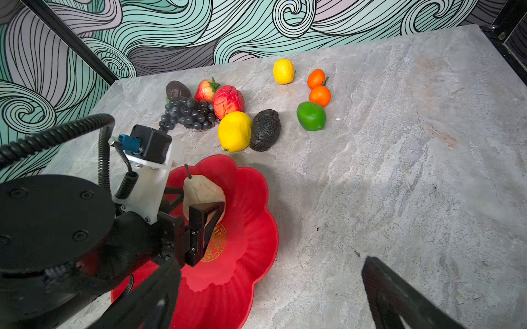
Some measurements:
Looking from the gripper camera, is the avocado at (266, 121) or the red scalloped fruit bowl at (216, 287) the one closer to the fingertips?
red scalloped fruit bowl
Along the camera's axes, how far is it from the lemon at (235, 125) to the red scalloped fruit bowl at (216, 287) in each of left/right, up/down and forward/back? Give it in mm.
left by 10, then down by 237, then back by 87
